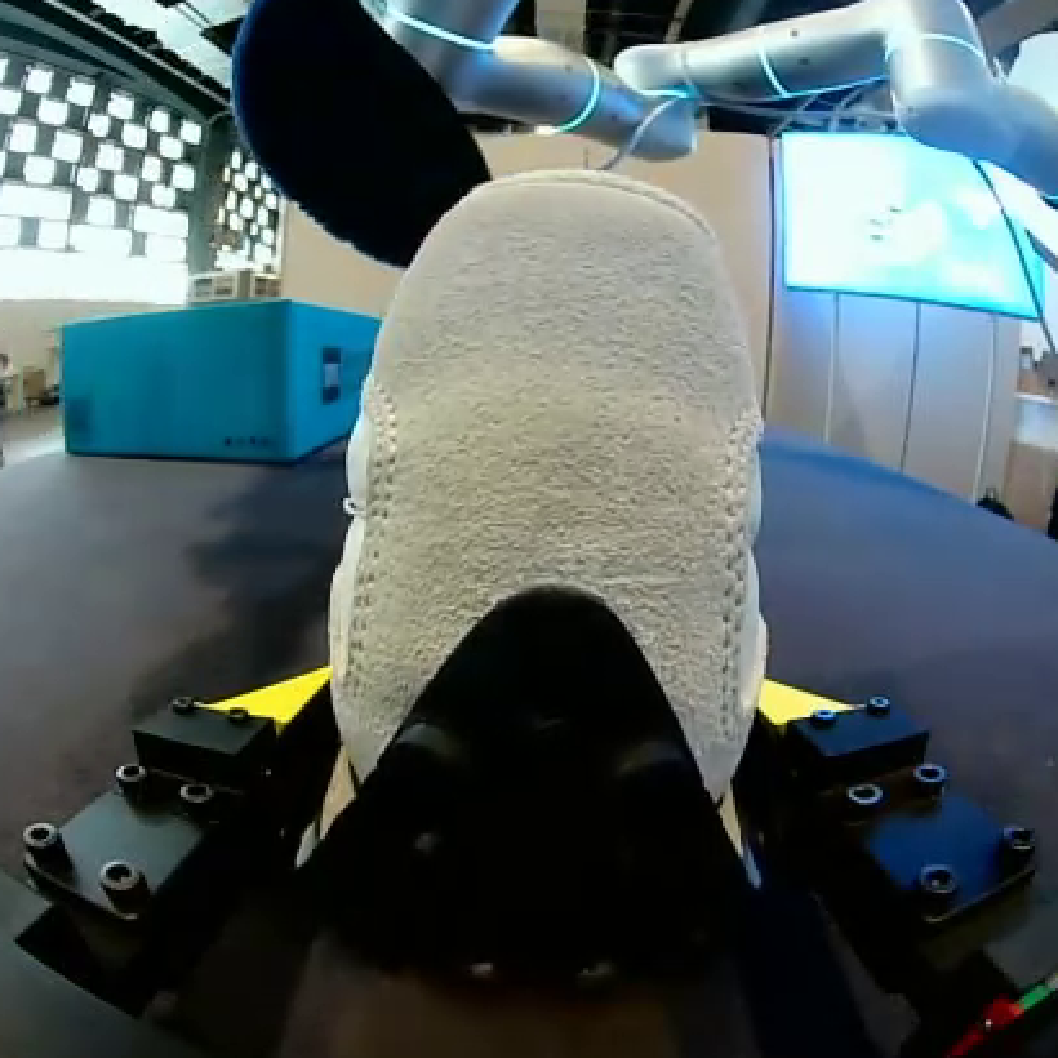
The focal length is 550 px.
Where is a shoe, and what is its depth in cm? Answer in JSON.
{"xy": [558, 429], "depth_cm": 8.4}
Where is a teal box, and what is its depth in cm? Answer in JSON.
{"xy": [225, 380], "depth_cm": 41.8}
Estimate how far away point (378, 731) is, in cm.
7.8
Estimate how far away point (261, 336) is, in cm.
41.0
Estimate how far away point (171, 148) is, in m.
4.58
